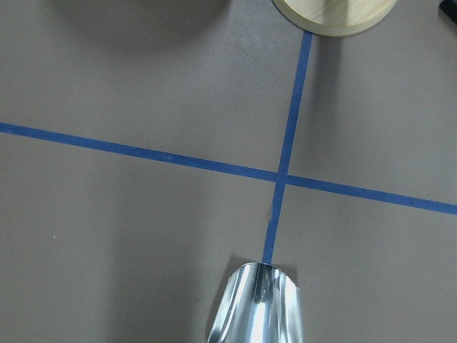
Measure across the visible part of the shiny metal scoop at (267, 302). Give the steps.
Physical size: about 7.9 cm
Endpoints: (221, 302), (300, 302)
Size in the image = 300 - 221 = 79 px
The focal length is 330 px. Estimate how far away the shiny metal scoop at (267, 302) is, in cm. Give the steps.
Distance from the camera = focal length * physical size / size in the image = 330 * 7.9 / 79 = 33.0 cm
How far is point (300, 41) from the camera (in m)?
0.35
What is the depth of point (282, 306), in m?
0.32
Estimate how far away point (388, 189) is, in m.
0.34
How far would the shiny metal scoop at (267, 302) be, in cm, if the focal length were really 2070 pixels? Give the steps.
Distance from the camera = focal length * physical size / size in the image = 2070 * 7.9 / 79 = 207.0 cm
